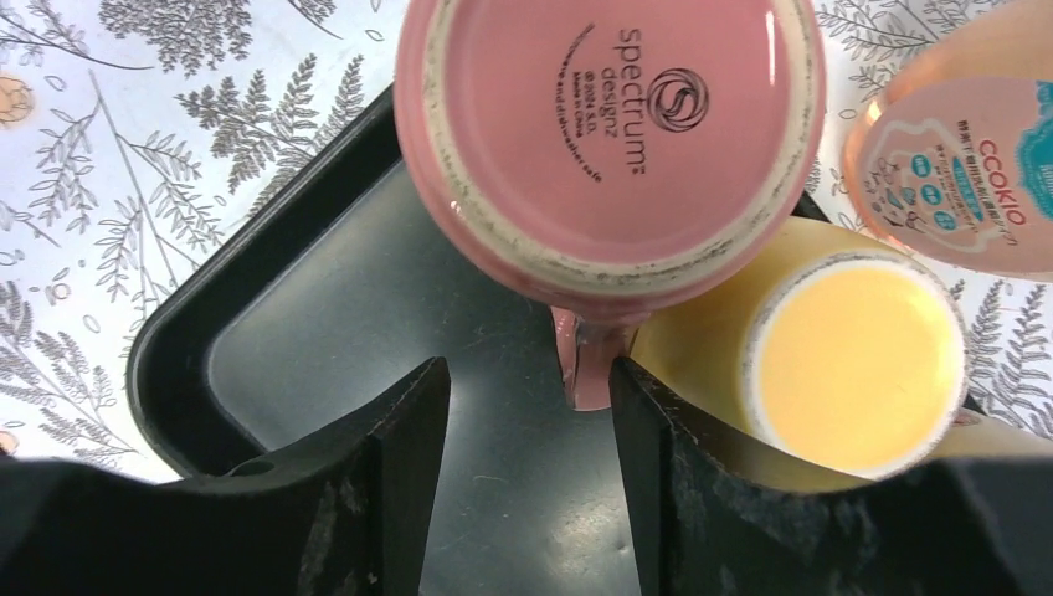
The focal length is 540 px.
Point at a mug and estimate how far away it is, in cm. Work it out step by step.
Location: (609, 121)
Opposite edges: (425, 204), (792, 204)
Span in the image = 792 − 425 = 367 px
Physical span ≈ 7.2 cm
Depth = focal length × physical span ÷ span in the image = 540 × 7.2 ÷ 367 = 10.6 cm
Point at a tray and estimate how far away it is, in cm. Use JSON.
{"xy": [338, 294], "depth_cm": 21.4}
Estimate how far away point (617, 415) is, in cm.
13.8
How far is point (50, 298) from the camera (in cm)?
20.9
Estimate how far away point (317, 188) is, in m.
0.19
